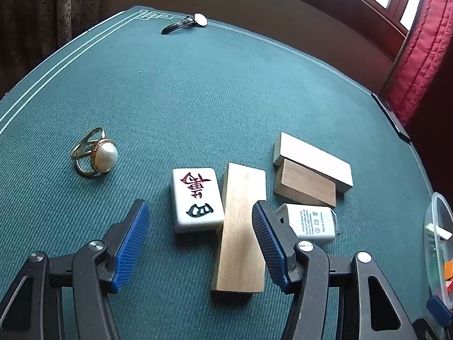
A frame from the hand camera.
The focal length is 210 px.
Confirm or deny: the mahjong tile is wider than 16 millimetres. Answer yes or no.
Yes
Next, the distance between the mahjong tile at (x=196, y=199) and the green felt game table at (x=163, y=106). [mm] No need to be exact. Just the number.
111
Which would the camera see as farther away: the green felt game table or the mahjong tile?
green felt game table
